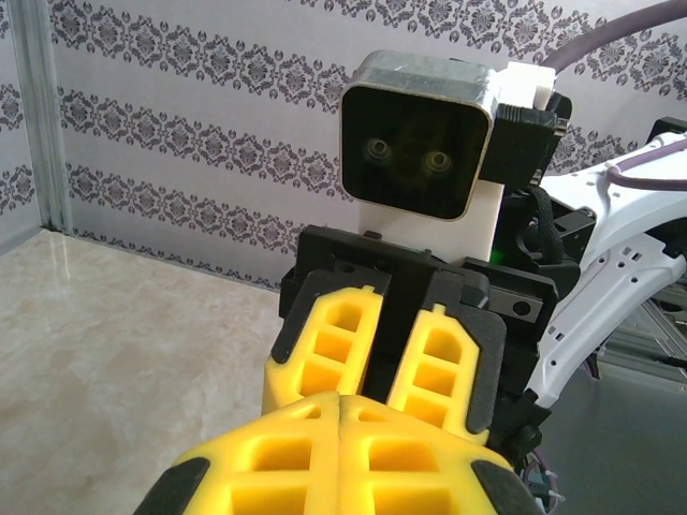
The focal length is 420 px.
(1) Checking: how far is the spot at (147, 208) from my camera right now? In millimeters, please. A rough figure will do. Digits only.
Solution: 786
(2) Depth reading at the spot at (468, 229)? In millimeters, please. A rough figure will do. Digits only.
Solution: 152
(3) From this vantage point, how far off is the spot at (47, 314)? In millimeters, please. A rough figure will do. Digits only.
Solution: 581
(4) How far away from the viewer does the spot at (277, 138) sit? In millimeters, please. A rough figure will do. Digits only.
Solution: 685
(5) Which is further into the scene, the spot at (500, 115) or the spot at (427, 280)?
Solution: spot at (427, 280)
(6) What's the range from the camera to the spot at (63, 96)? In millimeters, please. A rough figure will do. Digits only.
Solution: 706
